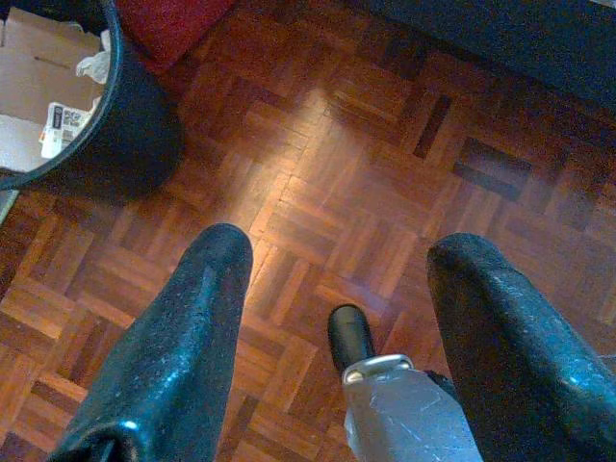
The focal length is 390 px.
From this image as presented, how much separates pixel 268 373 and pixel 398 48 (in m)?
0.633

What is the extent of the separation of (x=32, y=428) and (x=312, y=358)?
509 millimetres

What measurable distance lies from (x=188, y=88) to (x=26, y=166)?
311 millimetres

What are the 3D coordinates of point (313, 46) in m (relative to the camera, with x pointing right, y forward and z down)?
(0.013, 0.727, -0.345)

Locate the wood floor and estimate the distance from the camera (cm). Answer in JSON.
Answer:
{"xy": [385, 126], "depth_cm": 70.6}

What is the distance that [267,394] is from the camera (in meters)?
0.670

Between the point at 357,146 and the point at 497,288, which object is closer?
the point at 497,288

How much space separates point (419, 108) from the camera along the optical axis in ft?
2.309

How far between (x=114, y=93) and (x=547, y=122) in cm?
69.6

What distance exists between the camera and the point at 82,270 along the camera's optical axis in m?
0.712

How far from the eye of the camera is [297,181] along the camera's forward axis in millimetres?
704

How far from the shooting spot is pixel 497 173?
687 mm

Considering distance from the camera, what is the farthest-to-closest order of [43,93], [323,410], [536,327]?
[323,410]
[43,93]
[536,327]

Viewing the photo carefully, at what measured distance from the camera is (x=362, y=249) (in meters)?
0.685

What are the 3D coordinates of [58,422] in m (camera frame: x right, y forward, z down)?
(-0.436, 0.684, 0.337)

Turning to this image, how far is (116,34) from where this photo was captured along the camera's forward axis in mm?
438

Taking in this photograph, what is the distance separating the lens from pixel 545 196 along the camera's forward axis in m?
0.679

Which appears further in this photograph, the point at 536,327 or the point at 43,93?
the point at 43,93
